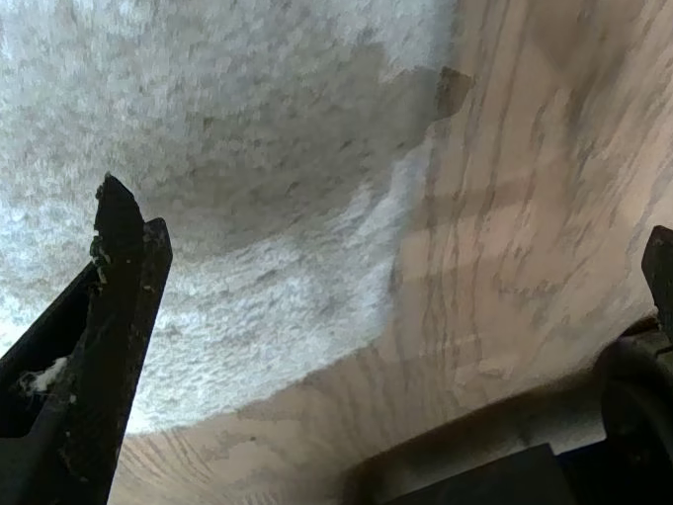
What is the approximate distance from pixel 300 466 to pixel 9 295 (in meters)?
0.31

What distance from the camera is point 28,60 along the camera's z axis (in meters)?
0.13

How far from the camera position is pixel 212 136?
6.03 inches

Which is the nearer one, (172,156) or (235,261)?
(172,156)

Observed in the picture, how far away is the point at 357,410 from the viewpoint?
1.249ft

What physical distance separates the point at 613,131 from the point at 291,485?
0.39 m

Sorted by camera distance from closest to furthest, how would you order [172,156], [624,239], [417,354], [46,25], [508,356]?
[46,25]
[172,156]
[624,239]
[417,354]
[508,356]

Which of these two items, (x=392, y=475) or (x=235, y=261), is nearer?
(x=235, y=261)

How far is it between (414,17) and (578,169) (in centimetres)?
10.4

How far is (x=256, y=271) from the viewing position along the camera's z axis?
0.20 meters

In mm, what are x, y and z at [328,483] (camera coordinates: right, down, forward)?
(-7, 192, 524)

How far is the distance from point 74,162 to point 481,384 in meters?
0.31

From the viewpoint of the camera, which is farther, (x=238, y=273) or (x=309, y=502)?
(x=309, y=502)

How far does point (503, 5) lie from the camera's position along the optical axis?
0.515ft

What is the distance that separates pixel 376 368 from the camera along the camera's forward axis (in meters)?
0.33

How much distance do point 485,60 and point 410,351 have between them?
0.593ft

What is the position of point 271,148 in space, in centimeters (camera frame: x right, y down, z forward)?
(-1.6, -2.6, 16.2)

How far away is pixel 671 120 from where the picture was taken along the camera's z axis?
21.5cm

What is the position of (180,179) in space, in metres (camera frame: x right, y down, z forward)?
(-0.038, -0.018, 0.160)

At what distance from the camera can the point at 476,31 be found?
0.16m

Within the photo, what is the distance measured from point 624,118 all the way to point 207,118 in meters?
0.14

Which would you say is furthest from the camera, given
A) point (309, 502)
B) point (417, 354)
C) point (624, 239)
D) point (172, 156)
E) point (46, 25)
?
point (309, 502)

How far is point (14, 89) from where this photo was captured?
130mm
